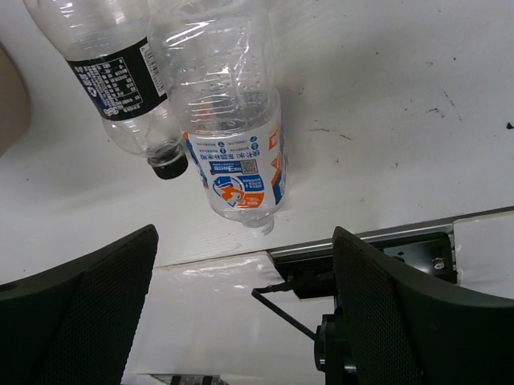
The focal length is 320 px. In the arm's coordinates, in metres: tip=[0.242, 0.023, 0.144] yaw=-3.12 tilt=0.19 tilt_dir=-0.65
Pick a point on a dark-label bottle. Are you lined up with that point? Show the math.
Dark-label bottle: at (121, 73)
Spot straight below the gripper: (265, 142)
Error right in the picture ≈ -0.088 m
Error up in the picture ≈ 0.039 m
Picture right, in the arm's axes = (cos(yaw), sin(yaw)) = (cos(-3.12), sin(-3.12)) = (-1.000, -0.022)
Picture up, in the arm's axes = (-sin(yaw), cos(yaw)) = (0.022, -1.000)
Move = error right × picture right + error up × picture up = -0.088 × (-1.000, -0.022) + 0.039 × (0.022, -1.000) = (0.089, -0.037) m
Goal = tip + move = (0.242, 0.023) + (0.089, -0.037) = (0.331, -0.014) m
Distance to move = √(0.089² + (-0.037)²) = 0.096 m
Lined up (within 0.02 m)? 0.096 ≥ 0.02, so no
